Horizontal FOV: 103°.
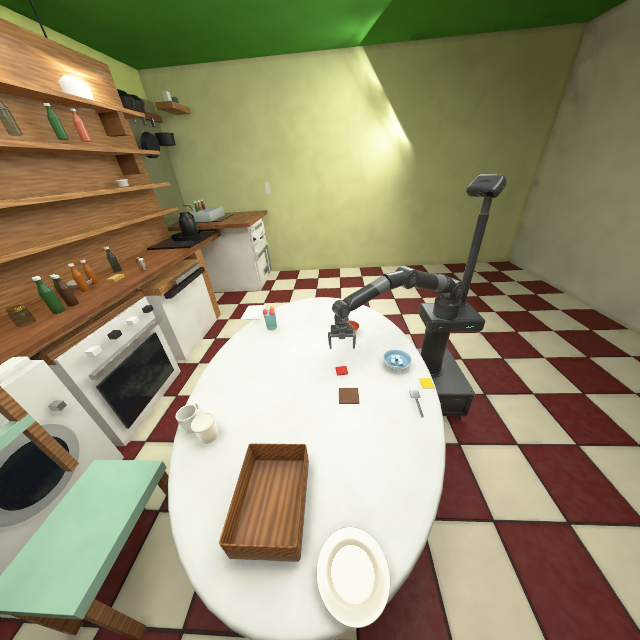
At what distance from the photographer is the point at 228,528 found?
29.67 inches

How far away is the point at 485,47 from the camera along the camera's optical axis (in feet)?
10.433

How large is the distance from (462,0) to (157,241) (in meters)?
4.081

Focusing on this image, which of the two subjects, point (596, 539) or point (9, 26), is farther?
point (9, 26)

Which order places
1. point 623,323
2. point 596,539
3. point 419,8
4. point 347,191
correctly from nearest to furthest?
point 596,539, point 419,8, point 623,323, point 347,191

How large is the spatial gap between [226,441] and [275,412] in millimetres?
236

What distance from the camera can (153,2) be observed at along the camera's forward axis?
7.009ft

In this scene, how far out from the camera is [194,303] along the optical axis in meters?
2.887

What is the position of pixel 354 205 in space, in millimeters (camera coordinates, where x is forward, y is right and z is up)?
(4212, 576, 1913)

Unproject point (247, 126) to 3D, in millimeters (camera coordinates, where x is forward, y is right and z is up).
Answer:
(3720, -1070, 2855)

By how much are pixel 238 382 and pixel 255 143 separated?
12.867ft

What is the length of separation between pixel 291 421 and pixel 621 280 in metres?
3.882

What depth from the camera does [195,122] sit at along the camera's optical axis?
3.725 m

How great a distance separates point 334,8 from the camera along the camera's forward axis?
2402mm

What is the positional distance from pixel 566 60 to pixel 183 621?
20.728 ft

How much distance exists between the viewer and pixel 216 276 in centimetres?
402.2

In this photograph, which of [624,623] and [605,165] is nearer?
[624,623]

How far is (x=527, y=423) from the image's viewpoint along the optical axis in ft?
6.018

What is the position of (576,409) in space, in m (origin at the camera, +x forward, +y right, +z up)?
(1.907, 1.940, -0.677)

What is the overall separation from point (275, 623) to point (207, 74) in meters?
5.181

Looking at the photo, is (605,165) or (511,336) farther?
(605,165)

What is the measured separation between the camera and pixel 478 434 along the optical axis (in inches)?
70.32

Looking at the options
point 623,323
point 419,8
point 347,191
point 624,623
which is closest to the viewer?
point 624,623
